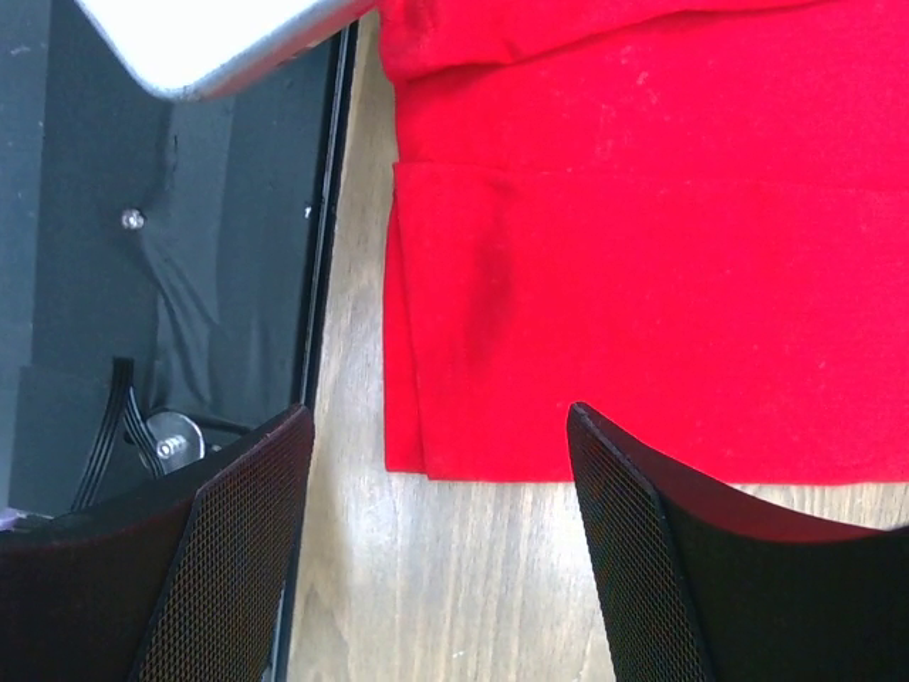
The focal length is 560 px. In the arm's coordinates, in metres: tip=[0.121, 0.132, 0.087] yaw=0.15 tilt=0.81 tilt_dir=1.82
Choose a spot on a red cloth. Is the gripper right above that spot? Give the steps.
Red cloth: at (648, 220)
Going straight down, the gripper lands at: (463, 381)
Offset right in the picture ≈ 0.072 m
Offset up in the picture ≈ 0.062 m
Picture right, in the arm's axes = (cos(yaw), sin(yaw)) = (cos(0.15), sin(0.15)) = (0.989, 0.149)
Picture up, in the arm's axes = (-sin(yaw), cos(yaw)) = (-0.149, 0.989)
Move = offset right × picture right + offset up × picture up = 0.072 × (0.989, 0.149) + 0.062 × (-0.149, 0.989) = (0.062, 0.072) m
Goal = tip + move = (0.121, 0.132) + (0.062, 0.072) = (0.183, 0.204) m
Length of the move = √(0.062² + 0.072²) = 0.095 m
Lined up (within 0.02 m)? 0.095 ≥ 0.02, so no
